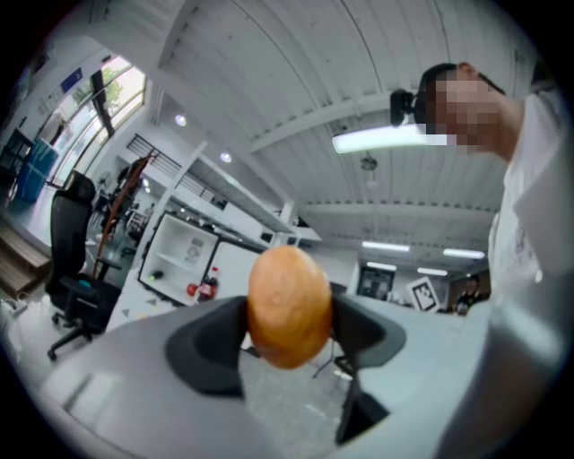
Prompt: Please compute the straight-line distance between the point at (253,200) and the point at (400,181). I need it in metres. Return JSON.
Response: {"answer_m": 2.14}

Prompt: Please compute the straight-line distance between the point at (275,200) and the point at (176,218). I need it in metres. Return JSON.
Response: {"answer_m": 5.39}

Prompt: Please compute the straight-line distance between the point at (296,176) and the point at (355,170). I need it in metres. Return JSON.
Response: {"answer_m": 1.07}

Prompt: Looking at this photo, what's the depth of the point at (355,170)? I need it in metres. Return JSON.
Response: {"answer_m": 1.85}

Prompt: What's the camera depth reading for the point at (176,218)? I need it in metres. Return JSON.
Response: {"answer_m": 0.64}

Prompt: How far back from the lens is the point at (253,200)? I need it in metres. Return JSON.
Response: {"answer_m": 1.57}

